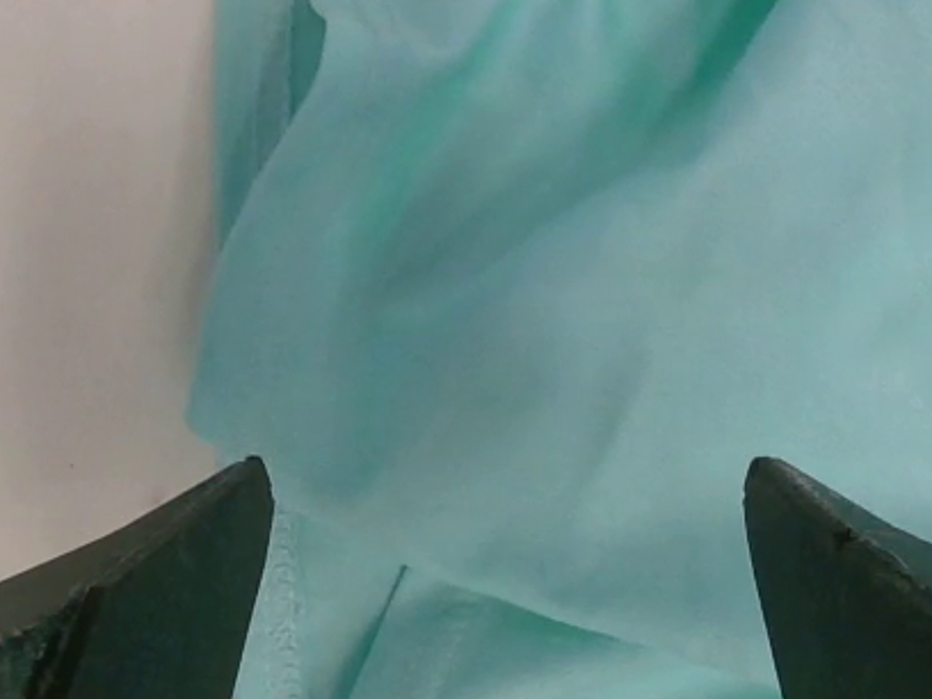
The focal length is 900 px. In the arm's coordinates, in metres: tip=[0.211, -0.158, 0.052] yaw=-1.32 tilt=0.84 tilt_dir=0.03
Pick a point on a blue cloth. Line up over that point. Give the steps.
Blue cloth: at (661, 154)
Going straight down, the gripper lands at: (462, 450)
Gap right in the picture ≈ 0.042 m
Gap up in the picture ≈ 0.060 m
Picture right, in the arm's axes = (cos(yaw), sin(yaw)) = (cos(-1.32), sin(-1.32)) = (0.248, -0.969)
Picture up, in the arm's axes = (-sin(yaw), cos(yaw)) = (0.969, 0.248)
Move = gap right × picture right + gap up × picture up = 0.042 × (0.248, -0.969) + 0.060 × (0.969, 0.248) = (0.069, -0.026) m
Goal = tip + move = (0.211, -0.158) + (0.069, -0.026) = (0.280, -0.184) m
Distance to move = √(0.069² + (-0.026)²) = 0.074 m
Lined up before the move (within 0.02 m)? 0.074 ≥ 0.02, so no
